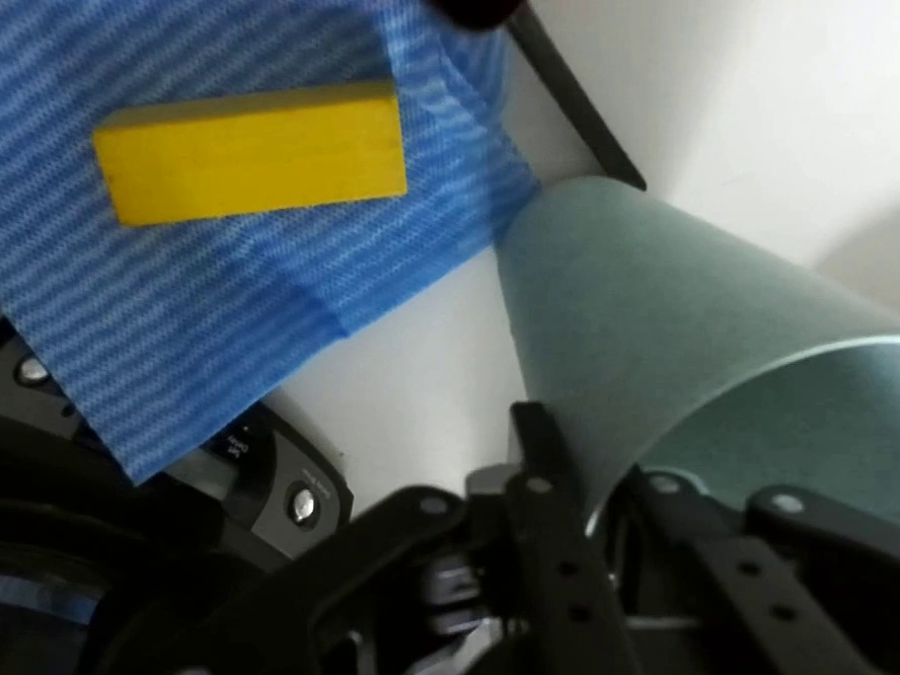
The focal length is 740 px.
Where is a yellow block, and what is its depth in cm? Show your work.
Location: (255, 153)
Opposite edges: (103, 170), (401, 136)
Size in pixels = √((401 - 103)² + (170 - 136)²) = 300 px
True size ≈ 8.1 cm
Depth = focal length × true size / size in pixels = 740 × 8.1 / 300 = 20.0 cm
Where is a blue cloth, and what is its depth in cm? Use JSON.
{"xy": [170, 315], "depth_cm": 24.4}
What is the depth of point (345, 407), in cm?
28.8
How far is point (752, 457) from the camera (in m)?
0.19
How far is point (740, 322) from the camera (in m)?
0.13
